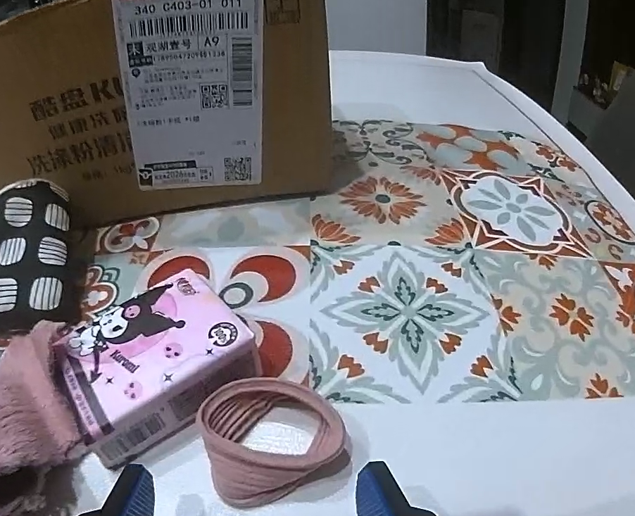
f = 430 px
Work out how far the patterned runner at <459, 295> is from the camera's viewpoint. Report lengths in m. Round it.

0.21 metres

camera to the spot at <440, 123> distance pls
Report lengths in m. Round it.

0.38 metres

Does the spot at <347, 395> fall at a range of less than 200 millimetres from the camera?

Yes

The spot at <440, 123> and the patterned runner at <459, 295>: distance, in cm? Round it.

23 centimetres

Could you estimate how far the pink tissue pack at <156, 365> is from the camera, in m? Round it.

0.14 metres

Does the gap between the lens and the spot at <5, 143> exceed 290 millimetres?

No

